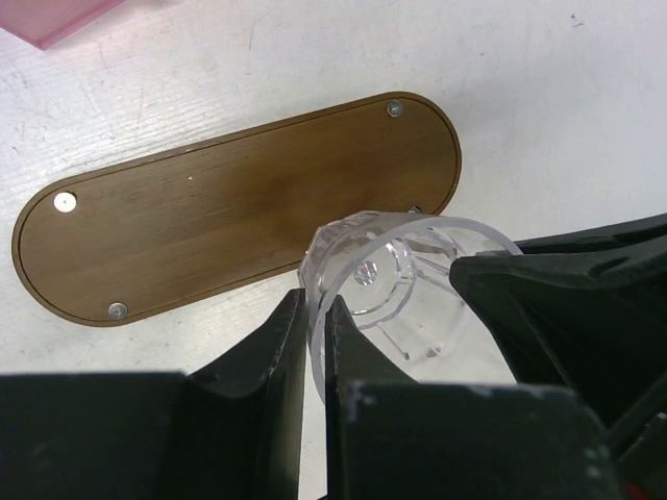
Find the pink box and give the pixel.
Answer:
[64,16]

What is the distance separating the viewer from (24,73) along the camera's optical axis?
0.829ft

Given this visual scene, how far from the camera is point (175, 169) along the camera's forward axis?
0.853ft

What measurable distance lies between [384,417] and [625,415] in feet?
0.302

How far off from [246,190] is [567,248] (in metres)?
0.200

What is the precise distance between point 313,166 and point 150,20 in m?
0.140

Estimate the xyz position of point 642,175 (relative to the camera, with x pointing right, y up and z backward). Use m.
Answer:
(0.292, 0.074, -0.380)

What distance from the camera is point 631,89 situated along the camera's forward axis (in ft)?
1.173

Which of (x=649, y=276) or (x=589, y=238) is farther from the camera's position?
(x=589, y=238)

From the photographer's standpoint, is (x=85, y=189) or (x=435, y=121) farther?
(x=435, y=121)

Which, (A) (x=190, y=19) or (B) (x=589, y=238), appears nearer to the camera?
(B) (x=589, y=238)

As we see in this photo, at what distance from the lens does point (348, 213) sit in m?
0.294

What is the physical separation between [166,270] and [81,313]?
0.198 ft

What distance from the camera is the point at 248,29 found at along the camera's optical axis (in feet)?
0.910

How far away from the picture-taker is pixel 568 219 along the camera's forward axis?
37.1 centimetres

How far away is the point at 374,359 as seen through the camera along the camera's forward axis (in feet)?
0.281

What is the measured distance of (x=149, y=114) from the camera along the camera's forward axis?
274 mm

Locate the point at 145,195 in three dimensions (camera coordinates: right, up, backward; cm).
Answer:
(-11.8, 3.8, -25.9)
